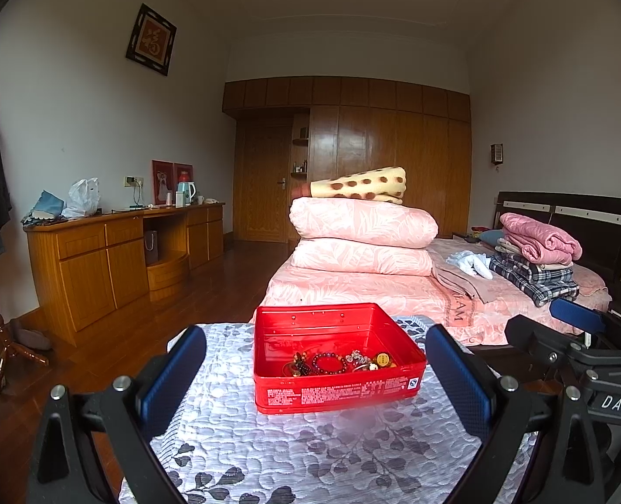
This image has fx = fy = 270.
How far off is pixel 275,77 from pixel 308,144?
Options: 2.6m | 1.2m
1.2m
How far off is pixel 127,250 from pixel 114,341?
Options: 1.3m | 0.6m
0.6m
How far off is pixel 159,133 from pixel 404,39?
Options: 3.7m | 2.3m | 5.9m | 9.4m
3.7m
